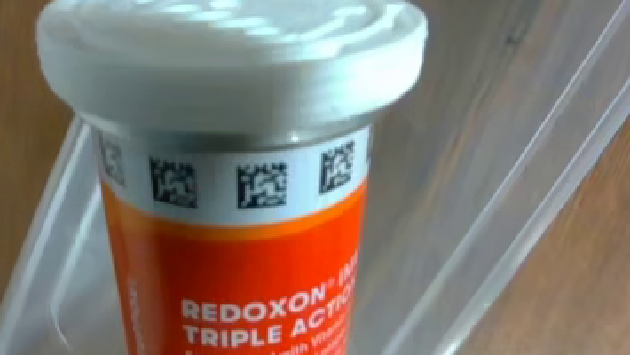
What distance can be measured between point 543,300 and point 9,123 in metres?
0.271

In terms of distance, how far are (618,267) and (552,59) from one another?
0.316ft

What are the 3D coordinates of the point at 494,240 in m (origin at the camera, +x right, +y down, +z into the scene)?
(0.079, 0.028, 0.269)

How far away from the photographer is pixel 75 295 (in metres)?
0.294

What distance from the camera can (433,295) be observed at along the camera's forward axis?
0.277 meters

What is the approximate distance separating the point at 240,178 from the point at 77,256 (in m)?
0.268

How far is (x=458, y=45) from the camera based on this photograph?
0.252m

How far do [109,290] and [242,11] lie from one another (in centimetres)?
26.1

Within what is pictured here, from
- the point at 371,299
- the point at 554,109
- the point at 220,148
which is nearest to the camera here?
the point at 220,148

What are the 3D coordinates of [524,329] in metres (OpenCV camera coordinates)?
(0.096, 0.070, 0.278)

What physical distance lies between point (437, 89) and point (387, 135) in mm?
29

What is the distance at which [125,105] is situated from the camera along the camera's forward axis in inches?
1.95

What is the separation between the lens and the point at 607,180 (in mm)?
260

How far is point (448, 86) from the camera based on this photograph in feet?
0.839

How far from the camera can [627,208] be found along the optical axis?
262 mm

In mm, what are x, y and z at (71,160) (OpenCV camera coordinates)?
(-123, -9, 278)

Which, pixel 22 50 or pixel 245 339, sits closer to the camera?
pixel 245 339

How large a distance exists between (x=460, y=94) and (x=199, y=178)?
0.720ft

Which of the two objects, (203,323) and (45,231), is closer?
(203,323)

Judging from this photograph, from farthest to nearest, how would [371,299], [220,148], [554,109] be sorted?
[371,299] → [554,109] → [220,148]

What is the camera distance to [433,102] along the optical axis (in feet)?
0.845

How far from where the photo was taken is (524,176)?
26.2cm

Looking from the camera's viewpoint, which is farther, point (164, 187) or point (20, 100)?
point (20, 100)
